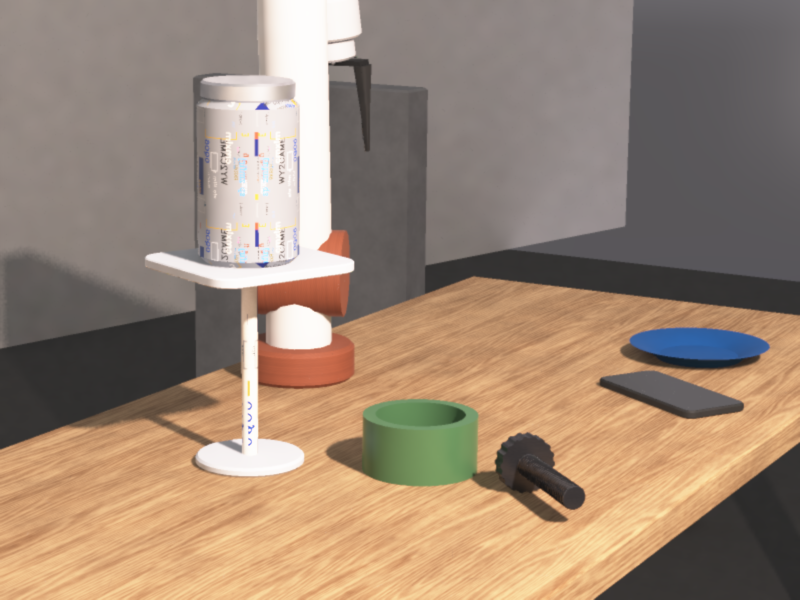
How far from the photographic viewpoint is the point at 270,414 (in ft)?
5.952

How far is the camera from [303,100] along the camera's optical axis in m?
1.835

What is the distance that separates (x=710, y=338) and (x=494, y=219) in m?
4.825

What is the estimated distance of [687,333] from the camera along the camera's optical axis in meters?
2.106

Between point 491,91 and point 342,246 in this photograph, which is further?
point 491,91

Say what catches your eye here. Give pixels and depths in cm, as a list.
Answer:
- bolt (535, 470): 155.1 cm

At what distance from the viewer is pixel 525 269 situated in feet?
21.745

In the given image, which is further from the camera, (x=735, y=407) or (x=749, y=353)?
(x=749, y=353)

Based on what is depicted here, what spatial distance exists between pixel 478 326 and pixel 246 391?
0.582 meters

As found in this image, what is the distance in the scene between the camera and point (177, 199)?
19.094 feet

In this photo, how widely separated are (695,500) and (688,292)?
4.734m

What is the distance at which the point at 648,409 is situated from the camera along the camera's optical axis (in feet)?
6.062

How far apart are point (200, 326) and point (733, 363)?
1.555 metres

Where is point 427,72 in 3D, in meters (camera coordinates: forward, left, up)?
(6.537, -0.092, 0.759)

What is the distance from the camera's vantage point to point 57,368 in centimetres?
521.7

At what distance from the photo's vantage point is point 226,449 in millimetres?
1673

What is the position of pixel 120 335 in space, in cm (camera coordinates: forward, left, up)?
(560.2, 79.9, -10.2)

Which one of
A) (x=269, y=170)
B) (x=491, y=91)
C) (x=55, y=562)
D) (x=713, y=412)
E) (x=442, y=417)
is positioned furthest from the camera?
(x=491, y=91)
